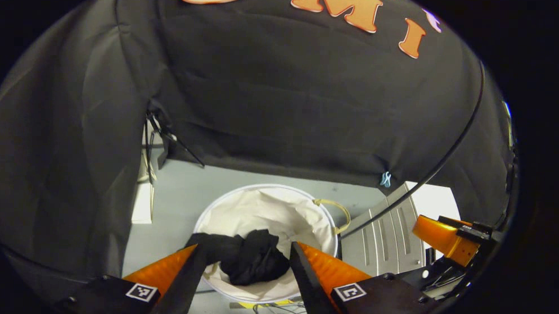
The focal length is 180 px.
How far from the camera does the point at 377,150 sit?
111.4 cm

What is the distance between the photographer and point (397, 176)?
4.430 feet

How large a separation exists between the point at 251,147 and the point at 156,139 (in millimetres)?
665

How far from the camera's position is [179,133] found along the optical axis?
3.007ft

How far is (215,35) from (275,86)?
358 mm

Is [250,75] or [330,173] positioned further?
[330,173]

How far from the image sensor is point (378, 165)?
1245 mm

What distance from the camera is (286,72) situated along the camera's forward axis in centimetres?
67.4

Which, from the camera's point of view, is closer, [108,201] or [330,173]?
[108,201]

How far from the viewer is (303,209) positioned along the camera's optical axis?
627 mm

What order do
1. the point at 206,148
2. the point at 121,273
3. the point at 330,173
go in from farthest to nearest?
1. the point at 330,173
2. the point at 206,148
3. the point at 121,273

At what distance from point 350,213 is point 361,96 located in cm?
95.8

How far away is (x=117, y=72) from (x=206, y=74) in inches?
15.85

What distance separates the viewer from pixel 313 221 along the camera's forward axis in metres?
0.595

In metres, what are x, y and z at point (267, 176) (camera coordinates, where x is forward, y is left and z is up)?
(1.268, 0.084, -0.154)

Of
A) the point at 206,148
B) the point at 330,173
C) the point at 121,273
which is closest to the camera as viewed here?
the point at 121,273

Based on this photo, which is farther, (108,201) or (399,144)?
(399,144)

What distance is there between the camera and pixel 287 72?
0.676m

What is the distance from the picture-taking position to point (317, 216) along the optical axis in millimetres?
593

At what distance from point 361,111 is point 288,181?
0.753 metres

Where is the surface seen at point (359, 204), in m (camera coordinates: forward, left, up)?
(1.356, -0.682, -0.430)

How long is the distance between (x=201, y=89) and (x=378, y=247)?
116.3 centimetres

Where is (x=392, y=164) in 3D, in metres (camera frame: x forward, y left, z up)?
(1.230, -0.914, -0.045)
